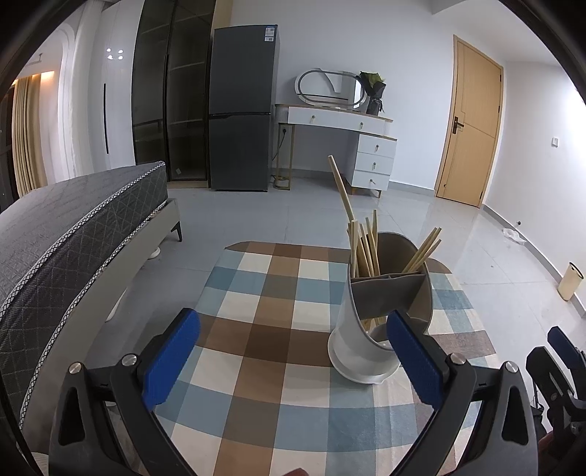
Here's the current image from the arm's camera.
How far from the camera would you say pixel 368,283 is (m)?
0.23
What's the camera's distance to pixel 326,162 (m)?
2.17
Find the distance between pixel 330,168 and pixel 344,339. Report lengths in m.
2.20
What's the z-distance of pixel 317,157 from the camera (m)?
2.15
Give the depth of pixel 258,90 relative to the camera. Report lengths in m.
1.32
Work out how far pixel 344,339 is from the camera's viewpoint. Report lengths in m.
0.25
